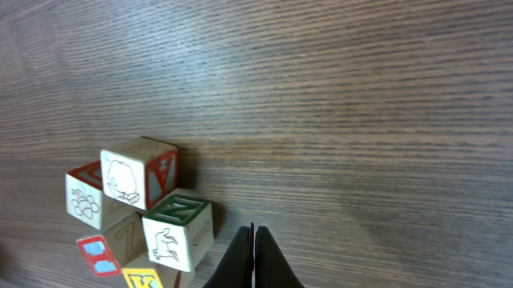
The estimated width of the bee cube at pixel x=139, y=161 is 40 mm.
